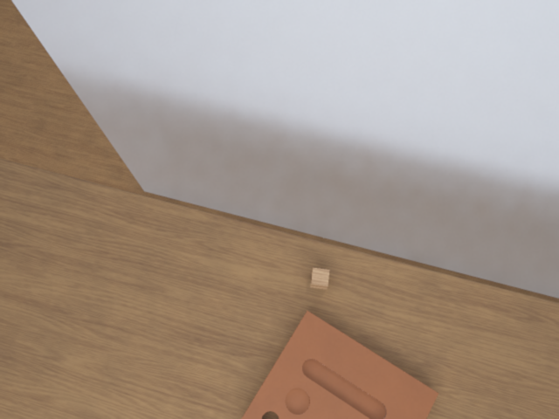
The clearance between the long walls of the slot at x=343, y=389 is 2.6 centimeters.
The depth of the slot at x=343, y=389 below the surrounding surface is 0.6 centimeters.
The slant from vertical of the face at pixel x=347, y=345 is 90 degrees.
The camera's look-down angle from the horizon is 70 degrees.
